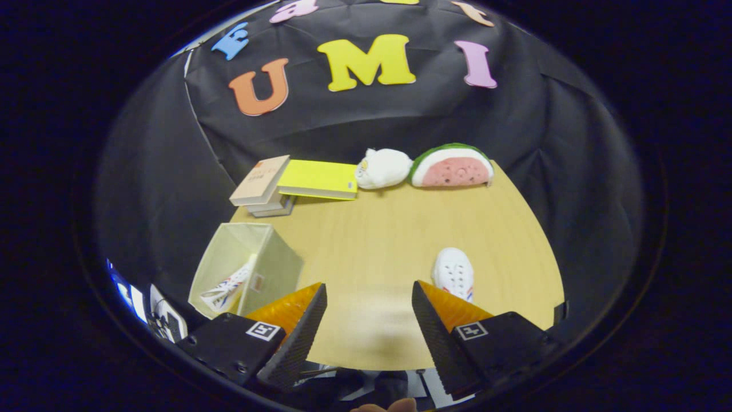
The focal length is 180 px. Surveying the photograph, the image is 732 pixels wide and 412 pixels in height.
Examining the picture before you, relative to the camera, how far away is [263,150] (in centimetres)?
76.5

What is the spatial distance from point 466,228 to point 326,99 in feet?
2.44

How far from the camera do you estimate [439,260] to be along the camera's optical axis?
1.174 feet

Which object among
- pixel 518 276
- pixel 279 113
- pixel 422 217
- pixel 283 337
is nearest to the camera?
pixel 283 337

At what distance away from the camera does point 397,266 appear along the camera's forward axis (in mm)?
402

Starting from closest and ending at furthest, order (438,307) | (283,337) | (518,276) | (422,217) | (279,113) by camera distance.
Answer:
(283,337), (438,307), (518,276), (422,217), (279,113)

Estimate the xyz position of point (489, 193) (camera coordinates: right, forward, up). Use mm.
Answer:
(411, 541, 69)

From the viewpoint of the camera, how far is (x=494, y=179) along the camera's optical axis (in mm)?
601

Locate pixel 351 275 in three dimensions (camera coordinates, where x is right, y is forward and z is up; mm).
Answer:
(-46, 399, -172)

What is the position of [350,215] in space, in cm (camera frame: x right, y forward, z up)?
(-6.1, 54.6, -1.7)

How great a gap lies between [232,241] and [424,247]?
0.52 m

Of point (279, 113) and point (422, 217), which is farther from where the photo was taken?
point (279, 113)

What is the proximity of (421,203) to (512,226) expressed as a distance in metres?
0.30

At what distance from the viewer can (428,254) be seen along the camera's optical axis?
41.0 centimetres

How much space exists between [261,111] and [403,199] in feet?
2.55

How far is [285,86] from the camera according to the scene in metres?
0.54

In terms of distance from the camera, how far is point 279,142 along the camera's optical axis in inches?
29.25

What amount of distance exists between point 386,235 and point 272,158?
60.1cm

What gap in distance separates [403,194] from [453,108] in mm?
498

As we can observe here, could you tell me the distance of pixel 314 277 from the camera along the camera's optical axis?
0.40 metres

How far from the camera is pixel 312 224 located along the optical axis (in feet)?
1.76

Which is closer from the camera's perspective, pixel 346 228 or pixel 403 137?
pixel 346 228

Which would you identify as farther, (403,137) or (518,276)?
(403,137)
